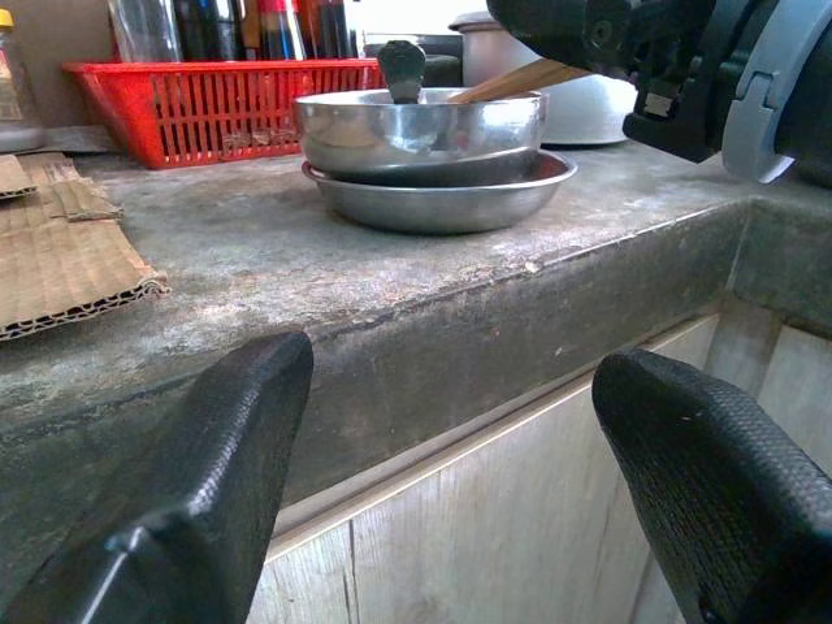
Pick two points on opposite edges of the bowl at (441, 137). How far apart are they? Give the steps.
Physical size: about 13.3 cm
Endpoints: (299, 137), (541, 137)
Apparent size = 541 - 299 = 242 px
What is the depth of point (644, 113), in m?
0.199
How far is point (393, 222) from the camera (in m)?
0.271
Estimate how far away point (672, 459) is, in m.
0.075
